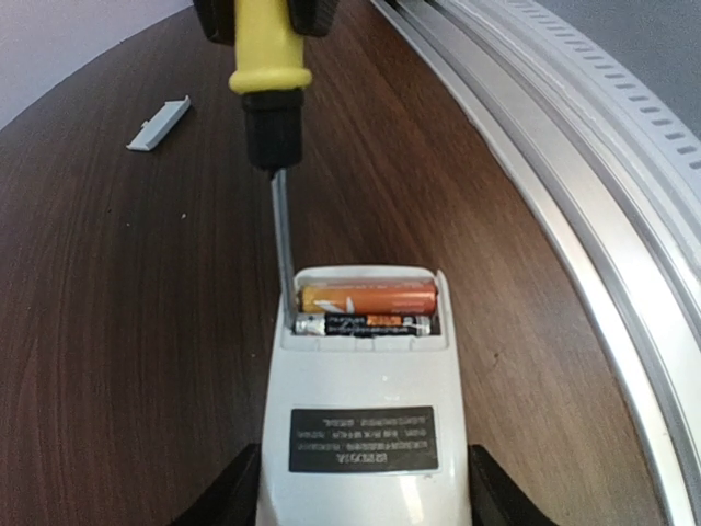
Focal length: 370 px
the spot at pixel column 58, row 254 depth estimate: 186 mm
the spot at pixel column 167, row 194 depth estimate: 185 mm
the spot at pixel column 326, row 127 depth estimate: 185 mm
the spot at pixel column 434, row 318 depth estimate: 111 mm
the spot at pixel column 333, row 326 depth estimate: 110 mm
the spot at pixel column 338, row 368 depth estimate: 97 mm
